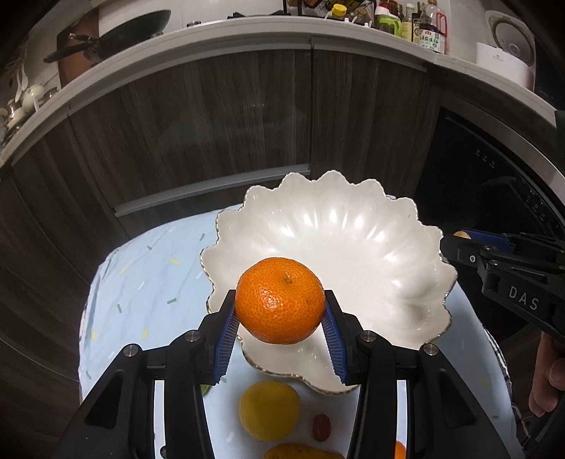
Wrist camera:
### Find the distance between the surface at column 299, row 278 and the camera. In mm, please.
101 mm, roughly.

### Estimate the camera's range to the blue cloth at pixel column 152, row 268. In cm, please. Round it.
It's about 29 cm away.

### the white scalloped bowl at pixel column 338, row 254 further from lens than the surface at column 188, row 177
no

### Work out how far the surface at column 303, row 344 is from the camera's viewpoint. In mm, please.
That's 211 mm.

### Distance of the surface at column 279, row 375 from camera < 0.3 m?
yes

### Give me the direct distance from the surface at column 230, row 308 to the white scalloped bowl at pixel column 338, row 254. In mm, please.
222 mm or so.

